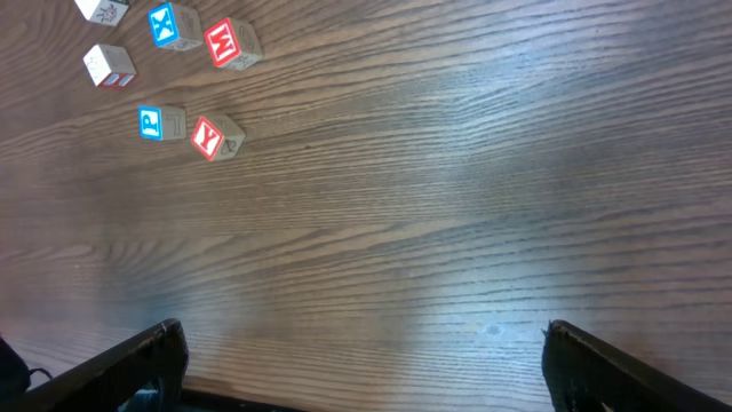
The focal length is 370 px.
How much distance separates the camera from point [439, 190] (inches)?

11

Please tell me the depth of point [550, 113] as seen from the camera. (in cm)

25

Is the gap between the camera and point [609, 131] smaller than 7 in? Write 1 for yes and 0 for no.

0

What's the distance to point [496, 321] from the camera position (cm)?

29

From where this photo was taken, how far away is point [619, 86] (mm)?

227

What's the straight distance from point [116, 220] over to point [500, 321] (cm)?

46

